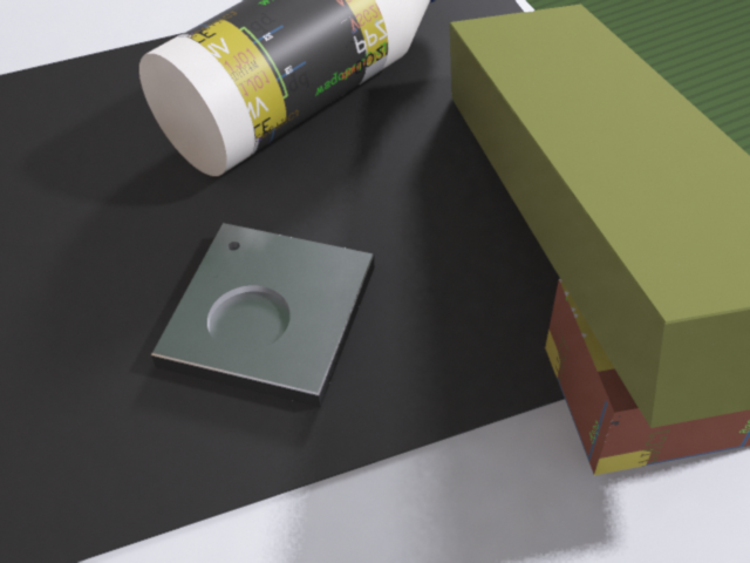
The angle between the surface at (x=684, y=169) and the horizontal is 15°.
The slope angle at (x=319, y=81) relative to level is 83°.
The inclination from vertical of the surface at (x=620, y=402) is 90°.
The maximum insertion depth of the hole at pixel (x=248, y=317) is 0.004 m.
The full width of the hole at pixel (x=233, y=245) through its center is 0.005 m.
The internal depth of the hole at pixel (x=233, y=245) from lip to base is 0.004 m.
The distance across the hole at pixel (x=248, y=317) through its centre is 0.031 m.
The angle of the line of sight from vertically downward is 40°.
